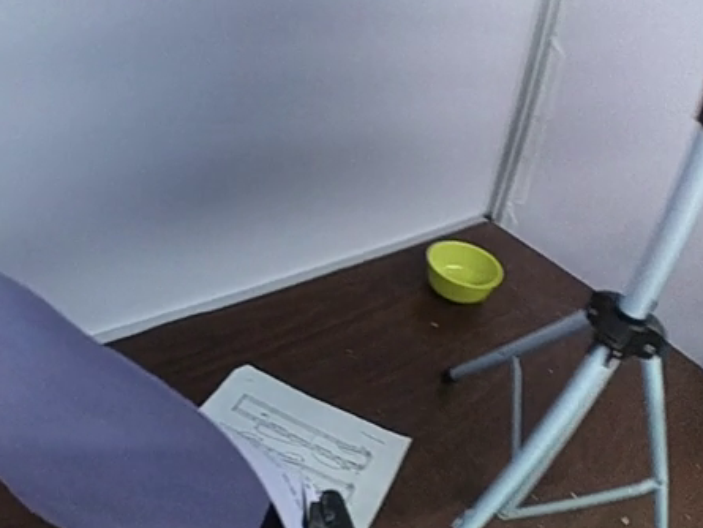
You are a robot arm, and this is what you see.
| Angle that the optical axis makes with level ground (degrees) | 34 |
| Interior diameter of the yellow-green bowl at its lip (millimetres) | 102 |
